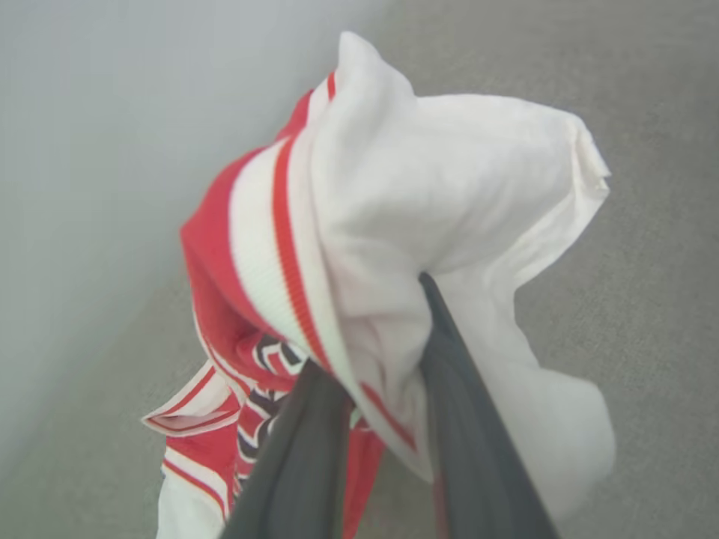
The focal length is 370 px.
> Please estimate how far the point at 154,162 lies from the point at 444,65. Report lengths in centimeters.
approx. 33.5 centimeters
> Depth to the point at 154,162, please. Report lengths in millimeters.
approx. 433 millimeters
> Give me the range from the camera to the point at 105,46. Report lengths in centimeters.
approx. 34.4 centimeters
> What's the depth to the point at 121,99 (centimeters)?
approx. 37.6 centimeters
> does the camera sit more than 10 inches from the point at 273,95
yep
